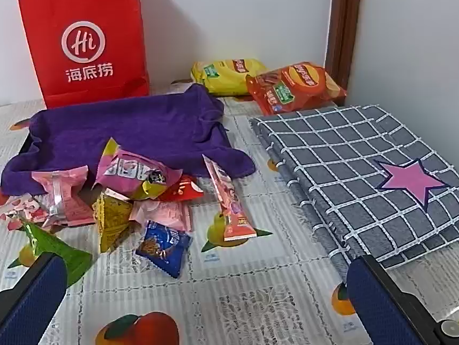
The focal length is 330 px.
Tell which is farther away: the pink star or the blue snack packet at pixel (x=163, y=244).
the pink star
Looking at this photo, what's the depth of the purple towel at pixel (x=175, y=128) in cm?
58.4 centimetres
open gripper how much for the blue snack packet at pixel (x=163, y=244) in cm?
4.8 centimetres
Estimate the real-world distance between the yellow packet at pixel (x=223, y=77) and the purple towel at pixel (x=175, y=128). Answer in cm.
16.9 centimetres
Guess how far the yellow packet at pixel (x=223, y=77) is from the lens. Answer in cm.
67.0 centimetres
